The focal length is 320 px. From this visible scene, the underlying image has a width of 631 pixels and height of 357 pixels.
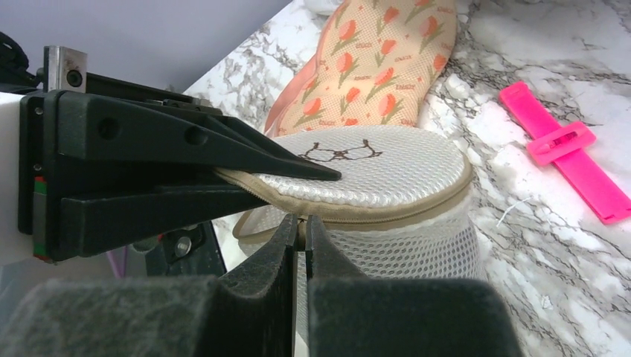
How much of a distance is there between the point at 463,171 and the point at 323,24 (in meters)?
0.439

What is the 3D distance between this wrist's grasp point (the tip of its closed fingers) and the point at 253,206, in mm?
26

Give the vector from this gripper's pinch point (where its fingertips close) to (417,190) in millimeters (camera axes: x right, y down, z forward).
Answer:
(58, -13, 17)

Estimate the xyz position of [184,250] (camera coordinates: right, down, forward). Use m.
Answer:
(-0.191, 0.099, 0.458)

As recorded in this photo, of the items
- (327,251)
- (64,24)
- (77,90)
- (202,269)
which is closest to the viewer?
(327,251)

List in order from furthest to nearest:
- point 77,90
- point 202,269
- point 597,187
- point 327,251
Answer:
point 202,269
point 597,187
point 77,90
point 327,251

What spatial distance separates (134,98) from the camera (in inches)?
6.20

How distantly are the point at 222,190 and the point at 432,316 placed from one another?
0.128 metres

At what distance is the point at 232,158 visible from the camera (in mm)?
144

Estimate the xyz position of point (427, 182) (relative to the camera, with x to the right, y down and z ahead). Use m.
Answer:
(0.059, 0.001, 0.173)

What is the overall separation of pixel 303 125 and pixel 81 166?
33.0cm

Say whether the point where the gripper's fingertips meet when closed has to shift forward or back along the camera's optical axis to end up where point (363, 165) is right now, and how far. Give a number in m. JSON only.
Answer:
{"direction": "forward", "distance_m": 0.043}

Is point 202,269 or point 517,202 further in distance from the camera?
point 202,269

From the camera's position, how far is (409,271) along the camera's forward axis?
180 mm

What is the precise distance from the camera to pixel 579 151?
28.8 centimetres

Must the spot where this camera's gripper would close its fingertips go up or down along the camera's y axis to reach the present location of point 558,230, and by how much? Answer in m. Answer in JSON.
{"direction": "down", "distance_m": 0.025}

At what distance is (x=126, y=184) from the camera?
0.413ft

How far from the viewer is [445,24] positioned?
0.394 metres

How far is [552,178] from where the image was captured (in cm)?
29.6

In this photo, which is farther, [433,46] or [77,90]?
[433,46]

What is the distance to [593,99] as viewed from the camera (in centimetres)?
30.8

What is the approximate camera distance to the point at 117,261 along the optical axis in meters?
0.514

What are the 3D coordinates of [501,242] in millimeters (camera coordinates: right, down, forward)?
(168, 57, 293)

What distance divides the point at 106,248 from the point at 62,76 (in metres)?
0.064

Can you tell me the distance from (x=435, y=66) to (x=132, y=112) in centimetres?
35.6

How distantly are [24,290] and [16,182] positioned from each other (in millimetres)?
702
